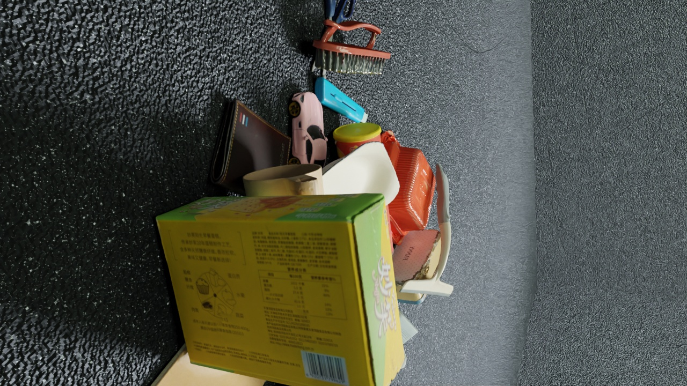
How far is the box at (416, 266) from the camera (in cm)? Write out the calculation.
Edge pixels: (416, 230), (416, 304)
Real size ≈ 14.3 cm
Size in pixels = 304 - 230 = 74 px
Focal length ≈ 490 px
Distance from the camera = focal length × real size / size in pixels = 490 × 14.3 / 74 = 94.7 cm
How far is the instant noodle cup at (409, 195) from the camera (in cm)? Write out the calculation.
Edge pixels: (385, 131), (398, 243)
Real size ≈ 20.8 cm
Size in pixels = √((398 - 385)² + (243 - 131)²) = 113 px
Distance from the camera = focal length × real size / size in pixels = 490 × 20.8 / 113 = 90.2 cm
